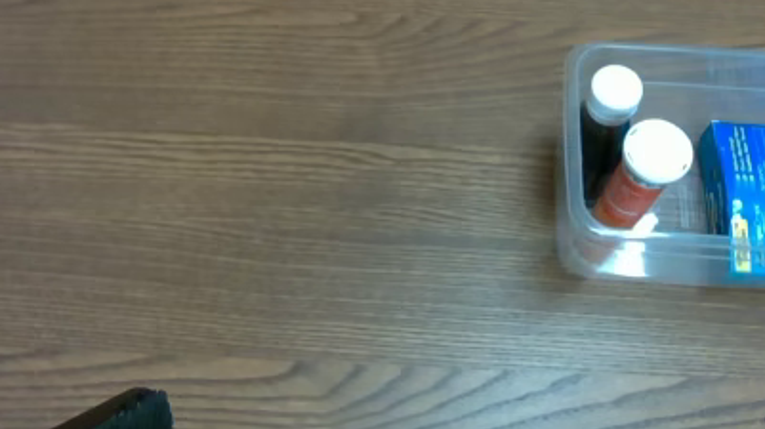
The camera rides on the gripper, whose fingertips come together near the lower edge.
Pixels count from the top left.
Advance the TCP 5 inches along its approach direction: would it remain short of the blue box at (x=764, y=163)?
Yes.

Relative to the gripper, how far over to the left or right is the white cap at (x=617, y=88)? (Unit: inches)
Best guess: 3.3 inches to the right.

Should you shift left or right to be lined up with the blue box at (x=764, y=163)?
Right for the blue box at (x=764, y=163).

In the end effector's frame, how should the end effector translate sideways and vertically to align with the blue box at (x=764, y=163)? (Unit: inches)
Go 8.1 inches to the right and 3.5 inches down.

